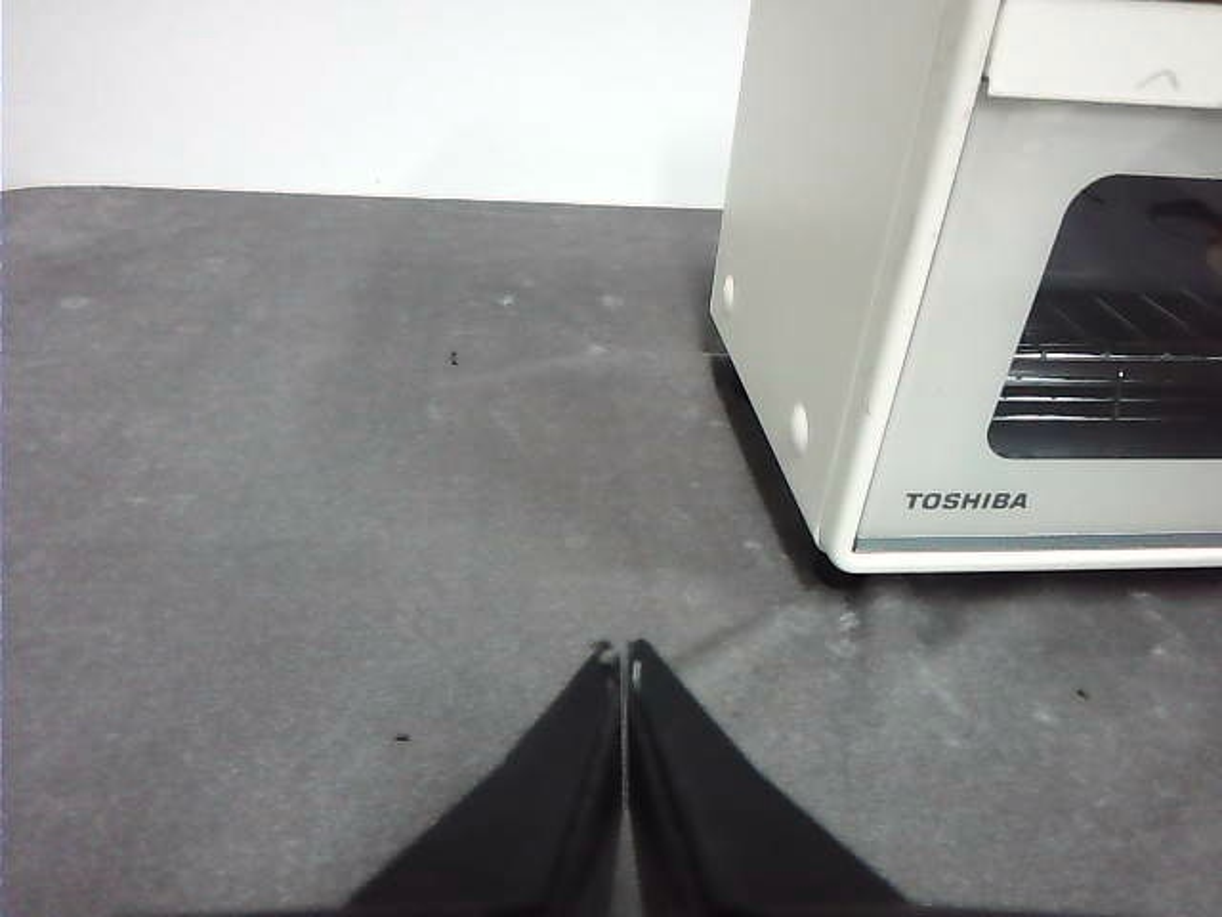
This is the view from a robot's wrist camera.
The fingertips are 12cm off the table.
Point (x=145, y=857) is 0cm above the table.
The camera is 21cm above the table.
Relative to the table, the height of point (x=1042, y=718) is 0cm.
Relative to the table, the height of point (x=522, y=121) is 6cm.
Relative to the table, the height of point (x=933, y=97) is 17cm.
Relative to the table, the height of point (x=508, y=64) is 10cm.
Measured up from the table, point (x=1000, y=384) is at 10cm.
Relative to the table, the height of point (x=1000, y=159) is 16cm.
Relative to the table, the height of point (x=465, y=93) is 8cm.
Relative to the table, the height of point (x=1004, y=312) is 12cm.
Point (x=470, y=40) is 11cm above the table.
